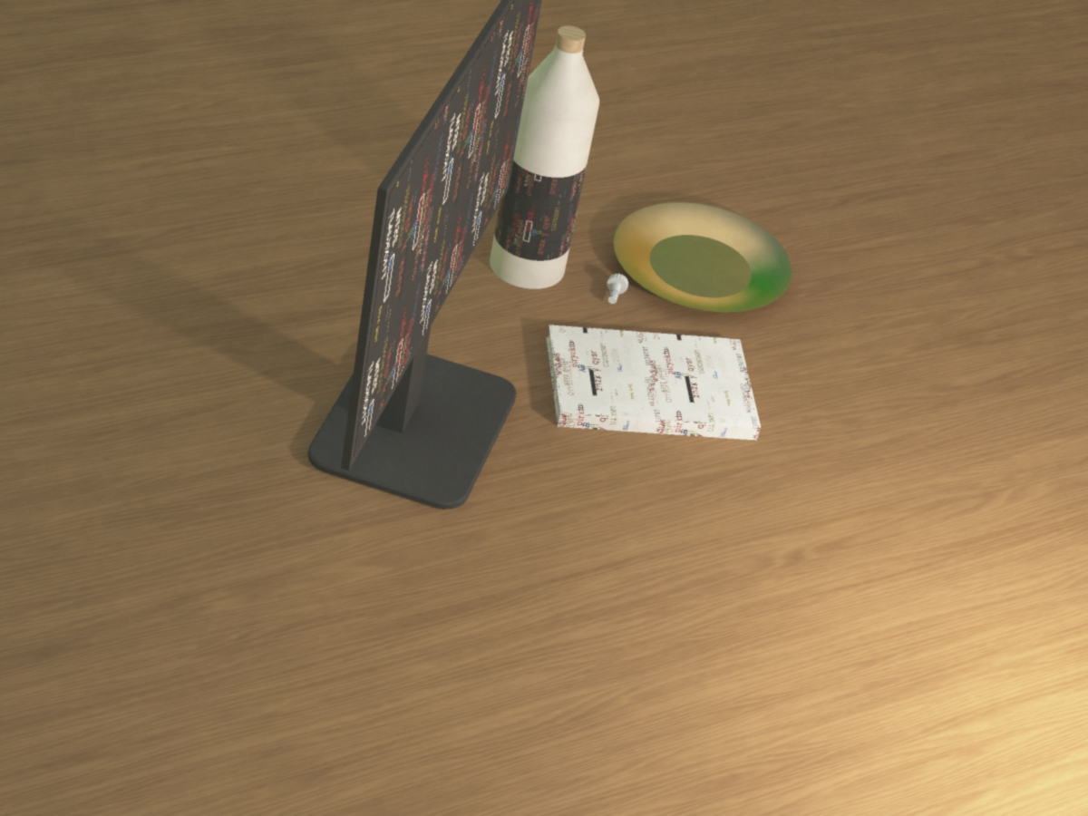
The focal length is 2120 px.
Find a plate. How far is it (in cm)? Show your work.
Pixel: (703, 257)
Edges: (613, 238), (791, 276)
Apparent size = √((791 − 613)² + (276 − 238)²) = 182 px
Actual size ≈ 21.4 cm
Depth = focal length × actual size ÷ apparent size = 2120 × 21.4 ÷ 182 = 249.3 cm
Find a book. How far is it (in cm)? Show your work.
Pixel: (651, 383)
Edges: (551, 375), (750, 389)
Apparent size = √((750 − 551)² + (389 − 375)²) = 199 px
Actual size ≈ 22.1 cm
Depth = focal length × actual size ÷ apparent size = 2120 × 22.1 ÷ 199 = 235.4 cm
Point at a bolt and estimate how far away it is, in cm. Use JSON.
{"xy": [616, 286], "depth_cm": 242.8}
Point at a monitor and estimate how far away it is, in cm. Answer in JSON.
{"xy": [418, 275], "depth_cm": 196.3}
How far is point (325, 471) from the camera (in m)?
2.133
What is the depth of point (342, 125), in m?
2.621
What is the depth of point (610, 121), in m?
2.728
